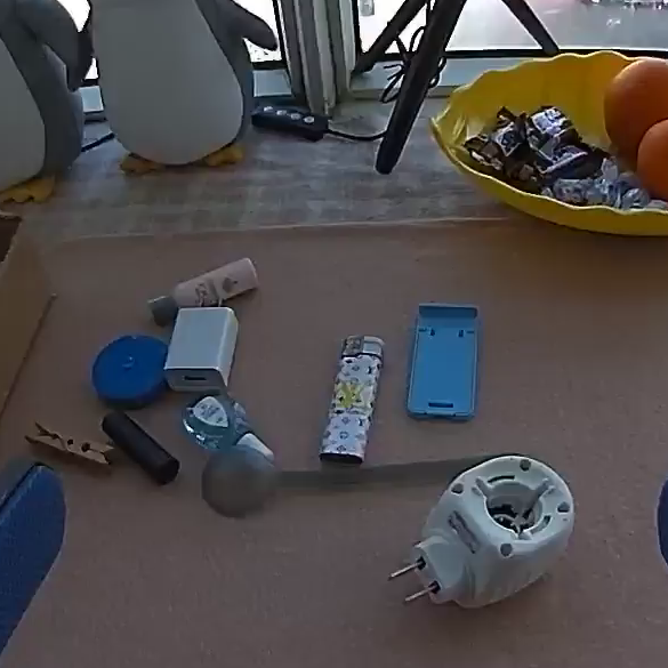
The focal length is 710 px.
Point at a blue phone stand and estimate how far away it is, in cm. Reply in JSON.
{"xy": [444, 361], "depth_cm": 39.9}
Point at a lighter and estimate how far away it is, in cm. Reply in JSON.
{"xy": [353, 399], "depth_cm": 37.8}
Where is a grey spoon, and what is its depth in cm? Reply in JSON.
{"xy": [242, 481], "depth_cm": 34.6}
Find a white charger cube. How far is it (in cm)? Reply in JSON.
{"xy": [199, 349], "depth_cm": 39.7}
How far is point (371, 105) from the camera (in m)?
0.624
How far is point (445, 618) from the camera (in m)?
0.292
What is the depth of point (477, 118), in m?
0.535
